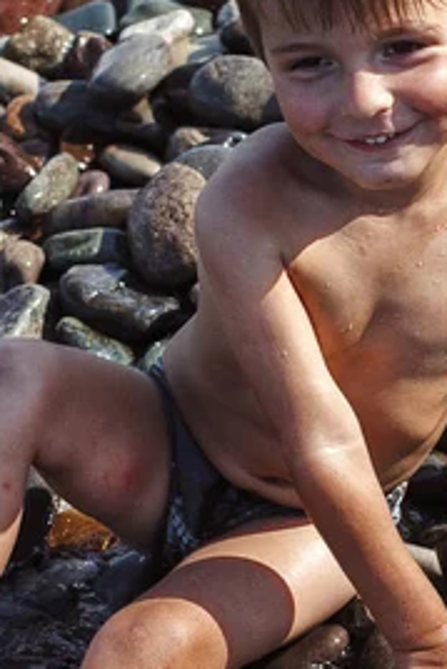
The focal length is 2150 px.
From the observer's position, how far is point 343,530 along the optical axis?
11.9ft

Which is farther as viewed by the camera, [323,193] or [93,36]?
[93,36]

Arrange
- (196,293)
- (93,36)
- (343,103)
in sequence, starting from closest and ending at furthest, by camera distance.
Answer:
(343,103) < (196,293) < (93,36)

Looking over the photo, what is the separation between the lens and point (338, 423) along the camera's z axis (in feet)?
12.0

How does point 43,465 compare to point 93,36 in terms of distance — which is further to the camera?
point 93,36

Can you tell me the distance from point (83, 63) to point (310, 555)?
254cm

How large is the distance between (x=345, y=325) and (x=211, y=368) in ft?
1.04

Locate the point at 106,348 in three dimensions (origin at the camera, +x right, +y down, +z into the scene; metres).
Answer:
(-0.27, 0.03, 4.99)

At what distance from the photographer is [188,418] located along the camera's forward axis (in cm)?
413

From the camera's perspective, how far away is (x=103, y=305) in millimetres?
5004

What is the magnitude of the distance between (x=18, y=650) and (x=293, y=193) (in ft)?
3.61

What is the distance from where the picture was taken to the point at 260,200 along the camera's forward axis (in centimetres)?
378

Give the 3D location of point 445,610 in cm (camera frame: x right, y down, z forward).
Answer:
(38, 47, 368)

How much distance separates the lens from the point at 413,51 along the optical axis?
11.5ft

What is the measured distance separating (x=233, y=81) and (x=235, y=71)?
0.12 feet

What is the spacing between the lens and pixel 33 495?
178 inches

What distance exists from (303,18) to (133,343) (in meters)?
1.69

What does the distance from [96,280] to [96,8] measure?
1.60 meters

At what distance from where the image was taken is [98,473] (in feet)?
13.1

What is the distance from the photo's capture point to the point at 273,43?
3538 mm

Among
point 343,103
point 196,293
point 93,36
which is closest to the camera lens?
point 343,103

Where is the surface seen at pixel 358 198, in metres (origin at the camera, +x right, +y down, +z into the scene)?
(0.24, -0.24, 3.79)

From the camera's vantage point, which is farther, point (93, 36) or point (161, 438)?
point (93, 36)
